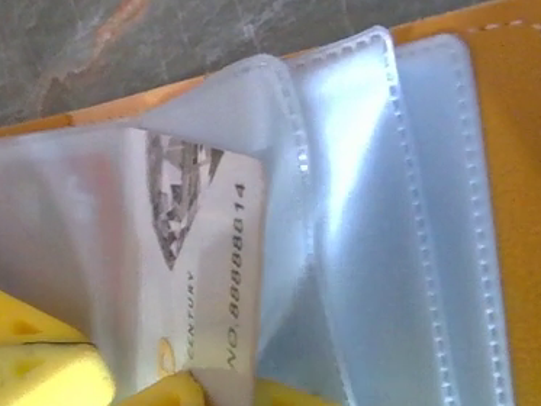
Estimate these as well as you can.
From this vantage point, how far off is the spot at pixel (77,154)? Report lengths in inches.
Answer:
4.7 in
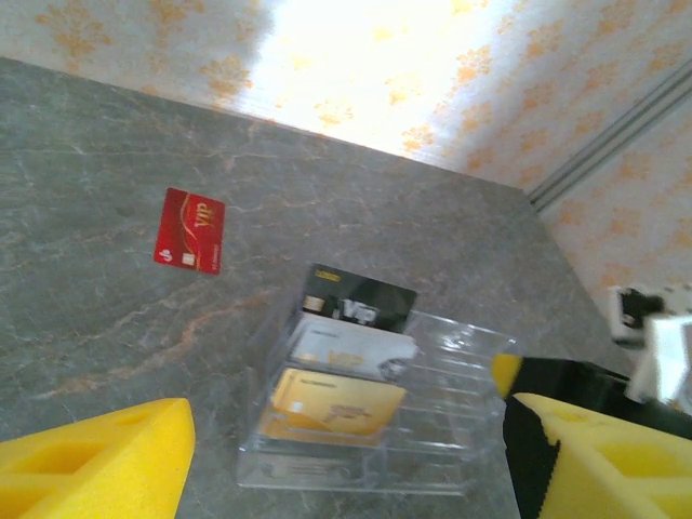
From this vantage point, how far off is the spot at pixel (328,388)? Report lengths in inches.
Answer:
11.0 in
